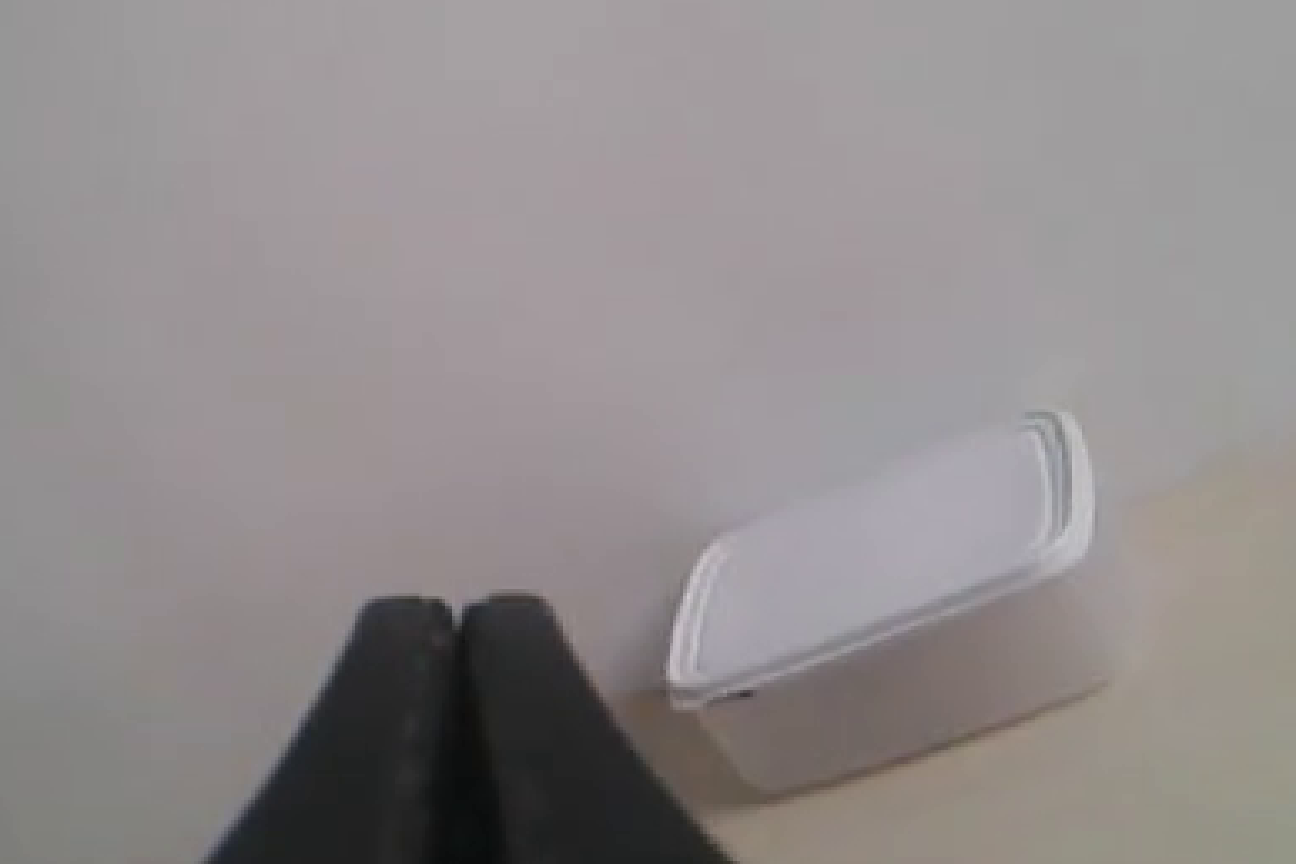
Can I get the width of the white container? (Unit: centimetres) 17.9 cm.
